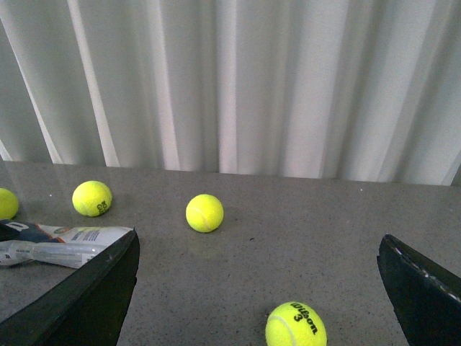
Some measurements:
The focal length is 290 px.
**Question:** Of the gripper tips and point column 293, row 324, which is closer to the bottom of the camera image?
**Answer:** Point column 293, row 324 is closer to the bottom edge than the gripper tips.

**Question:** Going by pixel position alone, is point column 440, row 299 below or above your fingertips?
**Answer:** Point column 440, row 299 appears below the fingertips in the image.

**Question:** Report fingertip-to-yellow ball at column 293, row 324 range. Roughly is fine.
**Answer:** The distance separating the yellow ball at column 293, row 324 from the fingertips is 10 inches.

